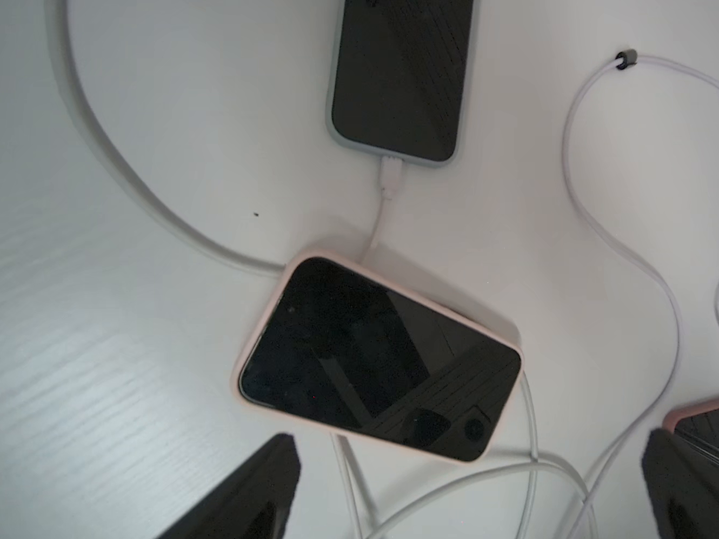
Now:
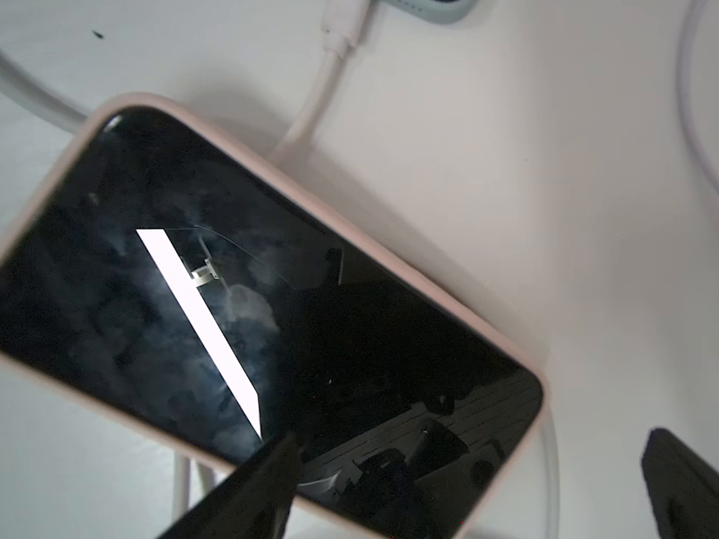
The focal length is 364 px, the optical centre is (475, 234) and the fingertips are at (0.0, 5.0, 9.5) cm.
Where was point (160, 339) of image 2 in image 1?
[329, 377]
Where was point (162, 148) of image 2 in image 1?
[322, 275]
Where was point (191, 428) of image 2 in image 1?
[348, 421]
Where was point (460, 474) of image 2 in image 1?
[482, 417]
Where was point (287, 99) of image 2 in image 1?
[364, 226]
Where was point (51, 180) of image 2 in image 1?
[271, 306]
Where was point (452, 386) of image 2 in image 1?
[474, 367]
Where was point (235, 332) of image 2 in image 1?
[364, 363]
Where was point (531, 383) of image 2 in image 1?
[514, 355]
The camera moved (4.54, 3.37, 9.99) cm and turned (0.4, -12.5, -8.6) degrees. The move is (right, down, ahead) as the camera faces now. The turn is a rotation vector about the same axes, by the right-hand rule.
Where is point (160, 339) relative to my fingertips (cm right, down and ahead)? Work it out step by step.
In image 1: (329, 377)
Lens distortion: small
With the camera's turn undone = (329, 377) rotated by (-0.4, 12.5, 8.6) degrees = (396, 354)
Disparity in x = 396 - 160 = 236 px
Pixels from centre = 396 - 475 = -79 px
Depth = (focal length * move right - pixels from centre * move ahead) / disparity = (364 * 4.54 - (-79) * 9.99) / 236 = (1652.56 - (-789.21)) / 236 = 2441.77 / 236 = 10.3 cm
Right of the camera ~ -9.0 cm
Down from the camera ~ 2.8 cm
From the fingertips = (right, down, depth) - fingertips = (-9.0, 2.8, 10.3) - (0.0, 5.0, 9.5) = (-9.0, -2.2, 0.8) cm
If I closed now, would that point be between the fingertips? no
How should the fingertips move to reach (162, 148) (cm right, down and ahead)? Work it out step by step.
In image 1: (322, 275)
Lens distortion: small
With the camera's turn undone = (322, 275) rotated by (-0.4, 12.5, 8.6) degrees = (404, 259)
Disparity in x = 404 - 162 = 242 px
Pixels from centre = 404 - 475 = -71 px
Depth = (focal length * move right - pixels from centre * move ahead) / disparity = (364 * 4.54 - (-71) * 9.99) / 242 = (1652.56 - (-709.29)) / 242 = 2361.85 / 242 = 9.8 cm
Right of the camera = (x - centre x) * depth / focal length = (162 - 475) * 9.8 / 364 = -8.4 cm
Down from the camera = (y - centre y) * depth / focal length = (148 - 234) * 9.8 / 364 = -2.3 cm
From the fingertips = (right, down, depth) - fingertips = (-8.4, -2.3, 9.8) - (0.0, 5.0, 9.5) = (-8.4, -7.3, 0.3) cm
If I closed now, would that point be between the fingertips? no
